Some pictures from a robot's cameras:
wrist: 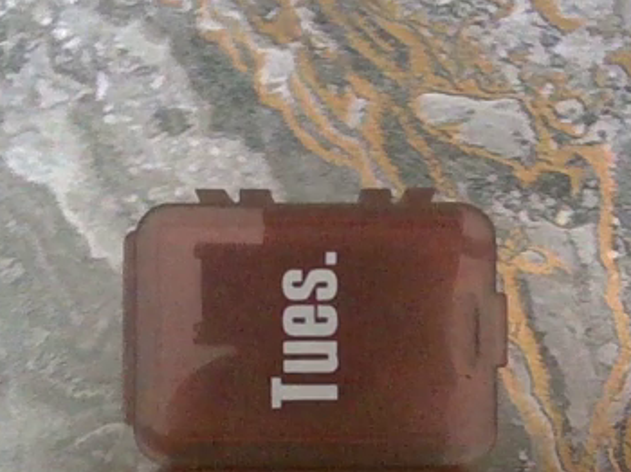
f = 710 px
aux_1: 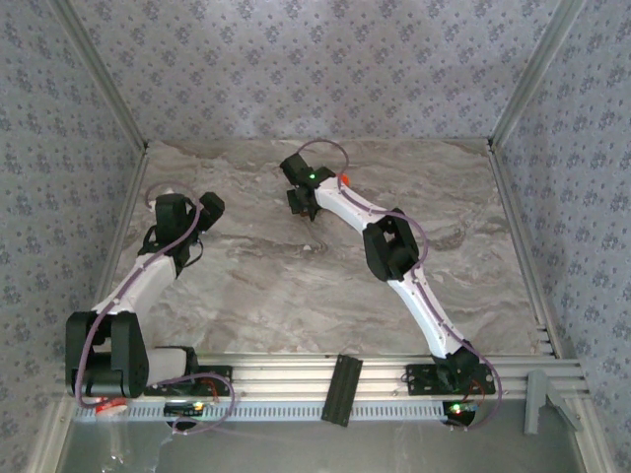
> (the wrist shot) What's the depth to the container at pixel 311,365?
approximately 7.4 cm
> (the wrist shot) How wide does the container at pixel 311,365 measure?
approximately 2.7 cm
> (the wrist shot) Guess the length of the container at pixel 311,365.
approximately 4.0 cm
